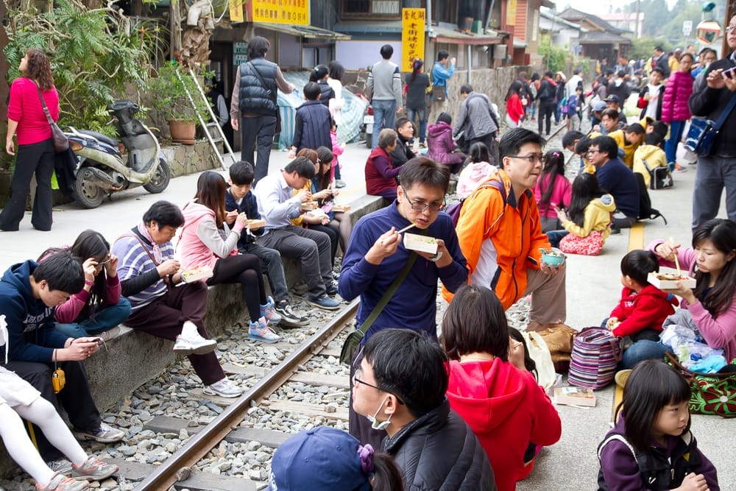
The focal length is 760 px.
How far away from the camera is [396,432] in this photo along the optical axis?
261 centimetres

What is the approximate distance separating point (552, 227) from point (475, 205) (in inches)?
185

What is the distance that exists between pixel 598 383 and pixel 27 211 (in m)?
7.13

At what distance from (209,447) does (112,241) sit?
384 centimetres

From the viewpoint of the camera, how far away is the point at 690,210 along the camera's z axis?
36.4ft

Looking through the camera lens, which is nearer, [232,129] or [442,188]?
[442,188]

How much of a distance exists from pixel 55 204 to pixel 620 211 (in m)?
7.26

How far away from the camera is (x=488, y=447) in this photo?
315 cm

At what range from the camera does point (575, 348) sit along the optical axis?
5.40 m

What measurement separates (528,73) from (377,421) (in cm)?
3759

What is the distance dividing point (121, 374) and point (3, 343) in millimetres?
1510

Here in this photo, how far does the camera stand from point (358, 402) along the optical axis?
2643 millimetres

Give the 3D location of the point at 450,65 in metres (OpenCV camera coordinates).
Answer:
(2.41, -5.22, 22.20)

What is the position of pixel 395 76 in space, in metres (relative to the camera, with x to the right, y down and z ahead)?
(0.53, -3.25, 14.70)

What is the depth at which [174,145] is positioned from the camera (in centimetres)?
1230

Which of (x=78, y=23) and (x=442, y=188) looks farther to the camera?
(x=78, y=23)

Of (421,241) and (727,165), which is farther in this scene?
(727,165)

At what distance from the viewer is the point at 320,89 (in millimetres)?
11273

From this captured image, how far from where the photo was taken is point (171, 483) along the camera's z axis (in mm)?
4555

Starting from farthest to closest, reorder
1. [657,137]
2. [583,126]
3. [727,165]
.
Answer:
[583,126]
[657,137]
[727,165]

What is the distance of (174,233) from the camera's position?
5.67m

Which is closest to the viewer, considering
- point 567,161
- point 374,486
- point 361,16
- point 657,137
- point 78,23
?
point 374,486

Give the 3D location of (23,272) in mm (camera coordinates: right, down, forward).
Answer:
(-1983, 157, 4395)
